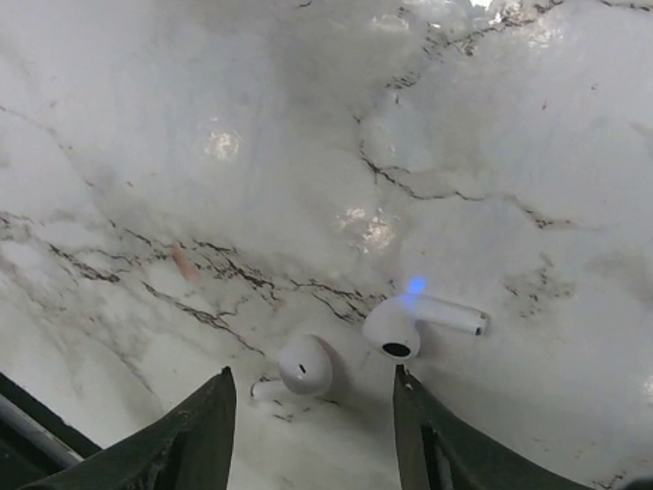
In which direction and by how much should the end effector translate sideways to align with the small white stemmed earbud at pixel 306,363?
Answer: Left 0.1 inches.
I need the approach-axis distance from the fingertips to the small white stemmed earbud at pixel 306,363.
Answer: 0.5 inches.
